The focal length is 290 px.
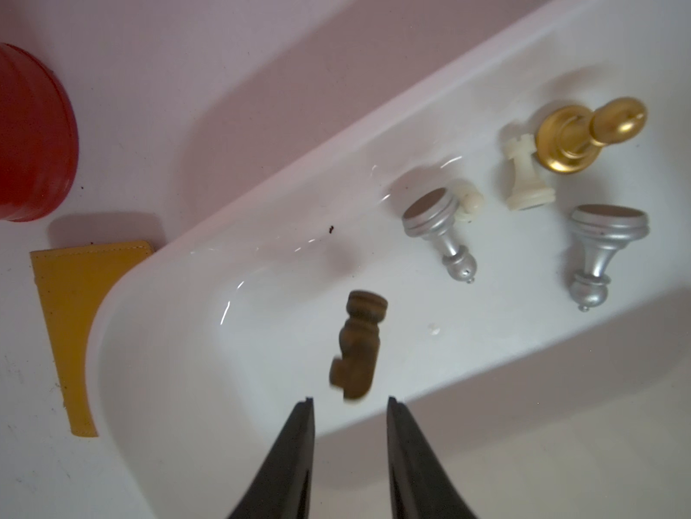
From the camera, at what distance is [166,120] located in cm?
15.3

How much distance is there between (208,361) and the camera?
150 millimetres

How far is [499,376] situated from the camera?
146 mm

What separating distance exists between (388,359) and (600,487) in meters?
0.123

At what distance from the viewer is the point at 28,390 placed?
0.199 meters

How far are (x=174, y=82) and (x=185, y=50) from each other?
16 millimetres

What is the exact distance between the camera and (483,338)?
0.474ft

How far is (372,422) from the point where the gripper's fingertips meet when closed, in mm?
76

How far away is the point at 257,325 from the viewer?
16.1 centimetres

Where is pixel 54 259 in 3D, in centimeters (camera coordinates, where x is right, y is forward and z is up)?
(-15.7, 15.7, 0.0)

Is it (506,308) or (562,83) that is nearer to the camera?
(562,83)

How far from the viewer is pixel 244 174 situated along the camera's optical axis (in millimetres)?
150

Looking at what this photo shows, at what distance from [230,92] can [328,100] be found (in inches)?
1.99

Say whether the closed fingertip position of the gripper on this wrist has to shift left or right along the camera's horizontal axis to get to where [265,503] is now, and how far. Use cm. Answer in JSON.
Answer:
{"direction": "left", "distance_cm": 1.7}

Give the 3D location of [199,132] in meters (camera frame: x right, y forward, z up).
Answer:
(-0.076, 0.151, 0.062)

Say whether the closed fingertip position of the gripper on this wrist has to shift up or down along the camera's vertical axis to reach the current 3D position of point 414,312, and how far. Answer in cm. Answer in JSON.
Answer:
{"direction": "up", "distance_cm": 2.4}

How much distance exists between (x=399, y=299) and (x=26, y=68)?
0.216 metres

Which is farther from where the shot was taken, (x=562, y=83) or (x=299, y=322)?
(x=299, y=322)

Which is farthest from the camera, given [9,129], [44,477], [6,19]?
[44,477]

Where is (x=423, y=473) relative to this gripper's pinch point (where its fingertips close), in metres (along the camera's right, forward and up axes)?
(0.017, -0.031, 0.004)

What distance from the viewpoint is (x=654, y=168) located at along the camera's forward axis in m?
0.120

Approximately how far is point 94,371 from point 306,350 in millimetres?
89

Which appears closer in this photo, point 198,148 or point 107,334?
point 107,334

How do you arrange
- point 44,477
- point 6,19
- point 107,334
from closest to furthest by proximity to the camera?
1. point 107,334
2. point 6,19
3. point 44,477

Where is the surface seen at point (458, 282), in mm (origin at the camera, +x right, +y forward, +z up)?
(55, 142, -10)

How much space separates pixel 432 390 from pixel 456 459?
1.54 inches

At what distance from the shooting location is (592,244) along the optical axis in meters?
0.124
